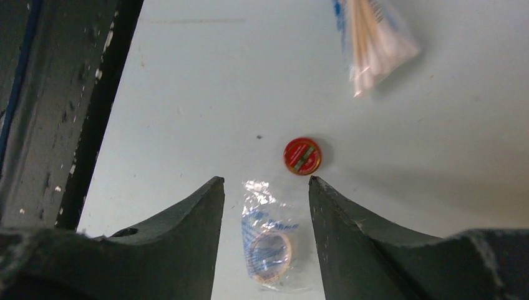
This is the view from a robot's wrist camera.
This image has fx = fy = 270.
Side to side, the width of the lid seen at (302,154) is about 25 millimetres.
In camera coordinates, the lid seen at (302,154) has a depth of 181 millimetres.
